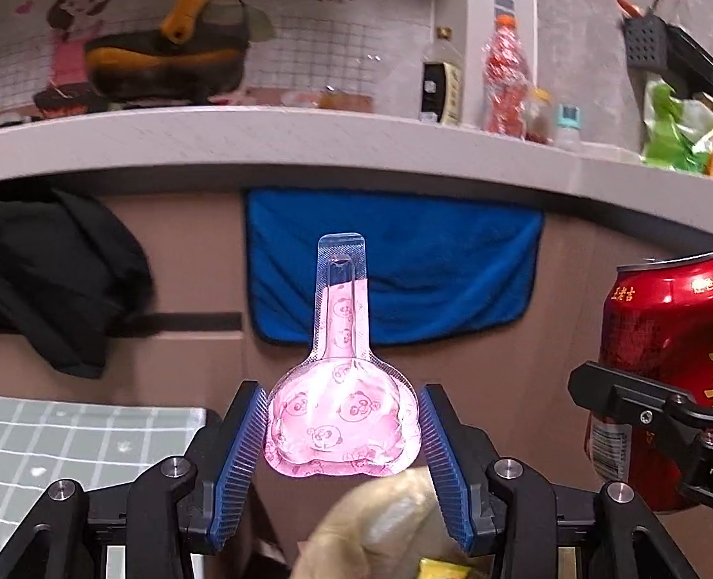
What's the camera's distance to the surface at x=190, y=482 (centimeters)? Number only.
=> 7.1
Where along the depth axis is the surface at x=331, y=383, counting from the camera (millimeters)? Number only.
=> 122
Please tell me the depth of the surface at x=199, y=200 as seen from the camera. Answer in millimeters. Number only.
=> 364
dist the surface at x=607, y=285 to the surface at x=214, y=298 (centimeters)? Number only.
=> 46.1
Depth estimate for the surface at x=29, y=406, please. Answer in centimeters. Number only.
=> 35.5
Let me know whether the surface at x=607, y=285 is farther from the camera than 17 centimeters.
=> yes
